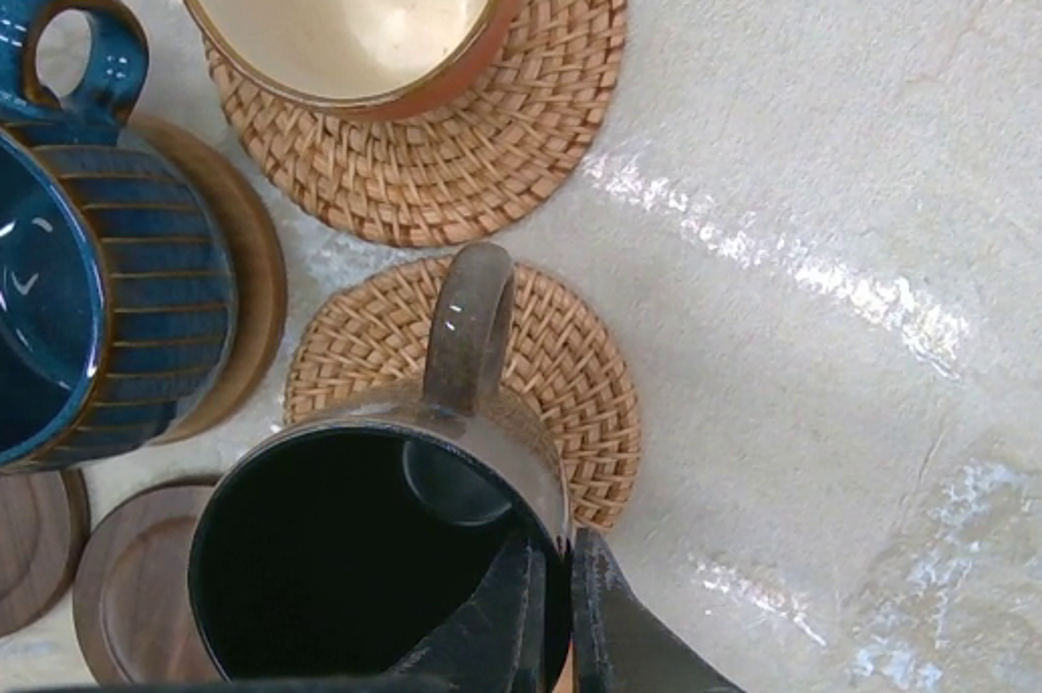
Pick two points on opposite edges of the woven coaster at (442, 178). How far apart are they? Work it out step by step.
Actual size ≈ 9.5 cm
Edge pixels: (263, 167), (620, 66)
Size in pixels = sqrt((620 - 263)^2 + (167 - 66)^2) = 371 px
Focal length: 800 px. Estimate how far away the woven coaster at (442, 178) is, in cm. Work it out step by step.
Depth = focal length * actual size / size in pixels = 800 * 9.5 / 371 = 20.5 cm
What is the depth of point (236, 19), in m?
0.147
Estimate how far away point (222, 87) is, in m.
0.202
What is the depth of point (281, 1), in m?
0.158
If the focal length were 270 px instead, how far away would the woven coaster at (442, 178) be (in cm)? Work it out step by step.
Depth = focal length * actual size / size in pixels = 270 * 9.5 / 371 = 6.9 cm
